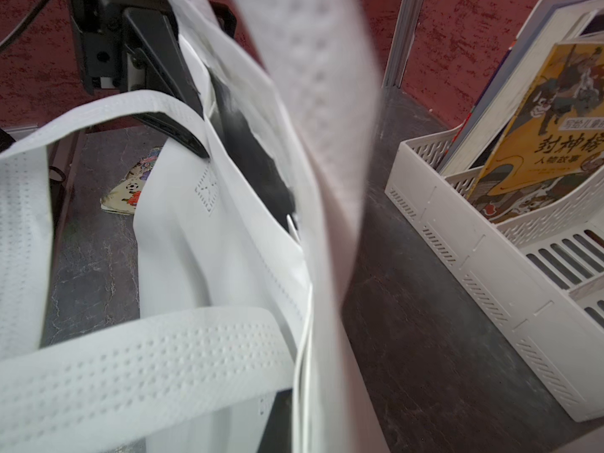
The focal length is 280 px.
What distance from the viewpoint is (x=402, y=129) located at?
596 mm

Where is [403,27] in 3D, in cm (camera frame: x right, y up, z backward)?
(23.5, 43.2, -67.5)

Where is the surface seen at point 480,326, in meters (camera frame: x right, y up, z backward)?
(0.203, -0.107, -0.327)

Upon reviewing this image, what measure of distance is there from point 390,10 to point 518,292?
63.6 cm

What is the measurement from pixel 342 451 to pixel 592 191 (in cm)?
44.7

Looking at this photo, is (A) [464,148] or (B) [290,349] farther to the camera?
(A) [464,148]

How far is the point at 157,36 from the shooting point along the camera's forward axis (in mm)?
160

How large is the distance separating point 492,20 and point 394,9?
0.229 metres

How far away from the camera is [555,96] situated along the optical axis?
0.265 meters

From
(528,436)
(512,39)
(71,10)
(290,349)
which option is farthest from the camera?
(512,39)

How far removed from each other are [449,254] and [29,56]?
74.3cm

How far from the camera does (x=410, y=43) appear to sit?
0.694 meters

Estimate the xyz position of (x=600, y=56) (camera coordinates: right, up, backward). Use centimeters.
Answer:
(24.9, 13.2, -24.3)

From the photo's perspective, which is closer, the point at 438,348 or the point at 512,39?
the point at 438,348

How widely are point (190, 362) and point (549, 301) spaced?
0.321m

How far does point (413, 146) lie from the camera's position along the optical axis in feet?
1.350

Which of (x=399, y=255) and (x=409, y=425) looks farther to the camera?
(x=399, y=255)

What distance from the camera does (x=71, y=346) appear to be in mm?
72

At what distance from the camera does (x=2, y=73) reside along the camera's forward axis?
1.606 ft

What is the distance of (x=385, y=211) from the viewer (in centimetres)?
43.9

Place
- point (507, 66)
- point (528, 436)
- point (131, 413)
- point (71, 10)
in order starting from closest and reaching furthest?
1. point (131, 413)
2. point (71, 10)
3. point (528, 436)
4. point (507, 66)

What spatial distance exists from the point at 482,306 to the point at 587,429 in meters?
0.125

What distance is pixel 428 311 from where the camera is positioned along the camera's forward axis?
335mm
